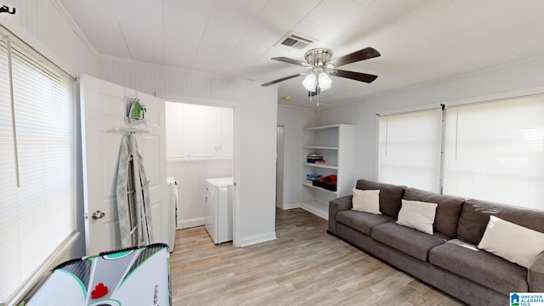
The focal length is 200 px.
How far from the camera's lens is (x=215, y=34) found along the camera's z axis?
171 centimetres

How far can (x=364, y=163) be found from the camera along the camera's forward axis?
3.86m

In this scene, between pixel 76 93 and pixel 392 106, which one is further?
pixel 392 106

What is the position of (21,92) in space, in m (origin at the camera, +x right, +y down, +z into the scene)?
(-1.36, -0.33, 1.09)

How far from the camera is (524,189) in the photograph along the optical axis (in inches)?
86.3

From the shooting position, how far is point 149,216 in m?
2.02

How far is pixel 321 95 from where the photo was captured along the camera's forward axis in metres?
3.64

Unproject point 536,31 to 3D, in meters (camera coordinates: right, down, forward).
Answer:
(2.09, -0.96, 1.58)

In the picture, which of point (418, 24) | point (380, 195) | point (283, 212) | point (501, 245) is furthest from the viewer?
point (283, 212)

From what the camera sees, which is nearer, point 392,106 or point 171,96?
point 171,96

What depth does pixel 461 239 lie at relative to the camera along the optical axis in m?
2.34

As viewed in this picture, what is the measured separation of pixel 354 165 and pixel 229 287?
10.1 feet

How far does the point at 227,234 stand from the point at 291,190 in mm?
2138

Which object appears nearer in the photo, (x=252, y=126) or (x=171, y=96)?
(x=171, y=96)

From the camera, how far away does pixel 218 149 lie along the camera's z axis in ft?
12.7

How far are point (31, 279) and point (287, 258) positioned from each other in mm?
2303

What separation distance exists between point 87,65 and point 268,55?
1.72m

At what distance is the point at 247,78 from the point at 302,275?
261 cm

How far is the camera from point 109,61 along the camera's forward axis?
7.16 ft

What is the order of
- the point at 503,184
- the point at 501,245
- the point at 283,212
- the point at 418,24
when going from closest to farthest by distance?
1. the point at 418,24
2. the point at 501,245
3. the point at 503,184
4. the point at 283,212

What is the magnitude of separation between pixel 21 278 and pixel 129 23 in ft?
5.71

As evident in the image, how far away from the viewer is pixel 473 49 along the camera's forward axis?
190 cm

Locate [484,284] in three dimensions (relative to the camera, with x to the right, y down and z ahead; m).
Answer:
(1.85, 1.14, 1.74)
